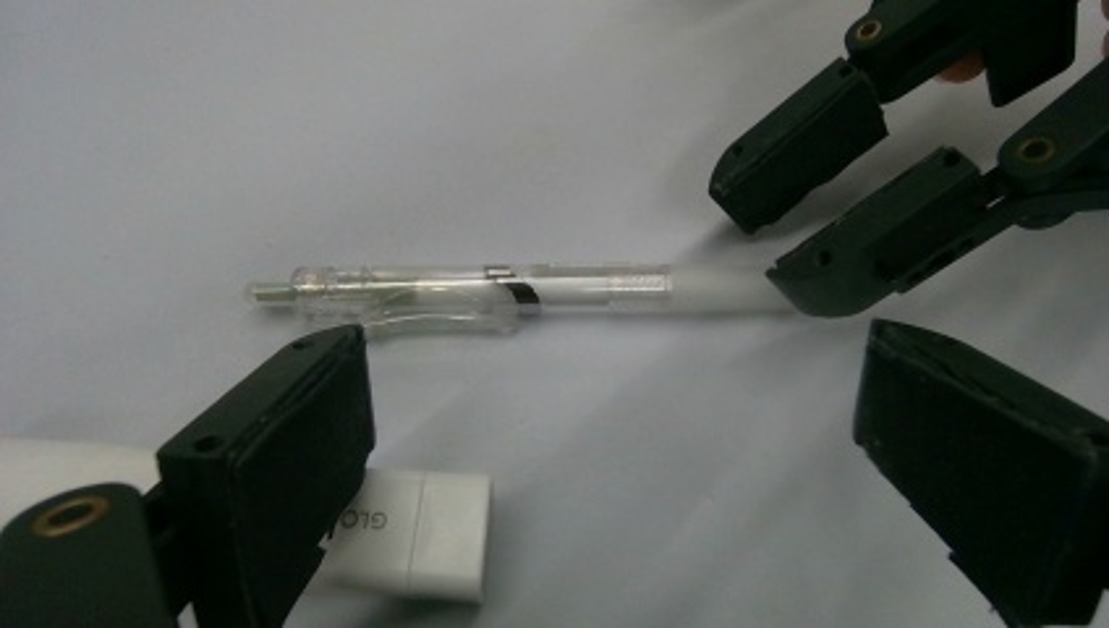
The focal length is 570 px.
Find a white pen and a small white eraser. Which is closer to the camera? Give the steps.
White pen: pixel (406, 299), depth ≈ 13.5 cm
Small white eraser: pixel (406, 542), depth ≈ 9.4 cm
Comparison: 9.4 < 13.5
Closer: small white eraser
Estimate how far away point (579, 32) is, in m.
0.192
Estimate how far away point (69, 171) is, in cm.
15.2
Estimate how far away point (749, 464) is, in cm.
12.3
